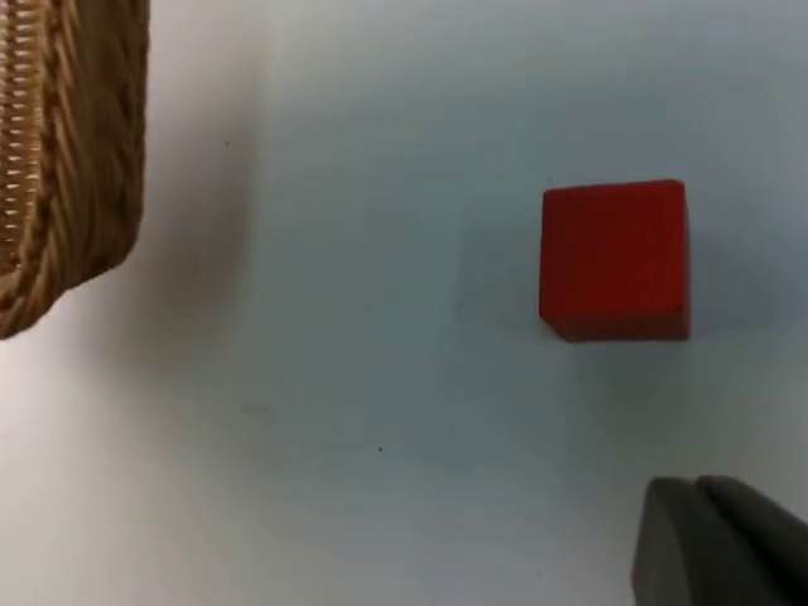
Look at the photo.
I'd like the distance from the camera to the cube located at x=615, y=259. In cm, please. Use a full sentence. The camera is separated from the cube located at x=615, y=259 by 27.6 cm.
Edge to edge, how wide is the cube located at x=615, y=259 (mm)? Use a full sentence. The physical width of the cube located at x=615, y=259 comes out to 51 mm.
